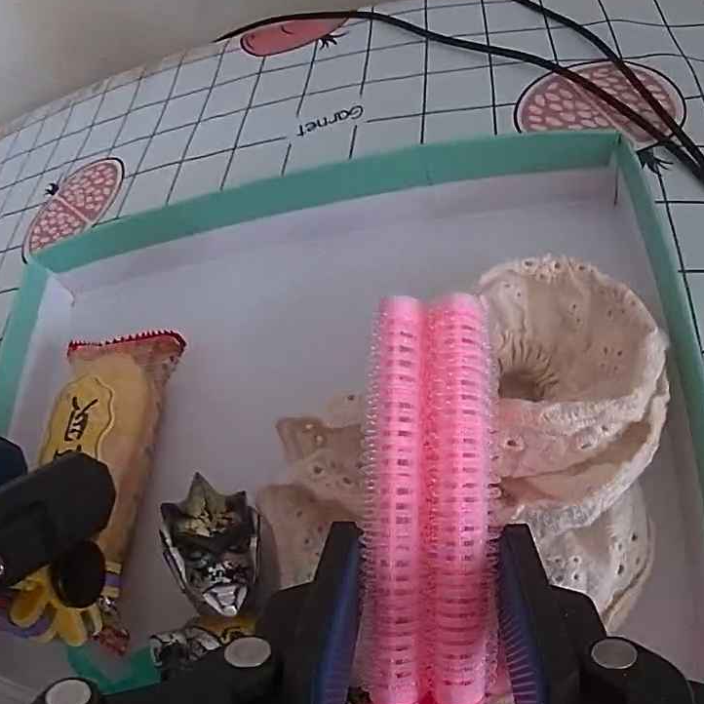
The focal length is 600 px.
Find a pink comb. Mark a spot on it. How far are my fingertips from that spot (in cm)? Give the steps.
Where the fingertips would meet: at (428, 546), depth ~ 12.9 cm
Pink comb: at (430, 392), depth ~ 11.4 cm
Ahead = object depth - fingertip depth = 11.4 - 12.9 = -1.5 cm
Right of the fingertips ~ 0.0 cm
Down from the fingertips ~ -3.4 cm
Straight-line distance = sqrt(ahead**2 + right**2 + down**2) = sqrt((-1.5)**2 + 0.0**2 + (-3.4)**2) = 3.7 cm
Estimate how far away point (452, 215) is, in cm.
19.8
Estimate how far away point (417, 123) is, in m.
0.23
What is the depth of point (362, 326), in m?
0.19
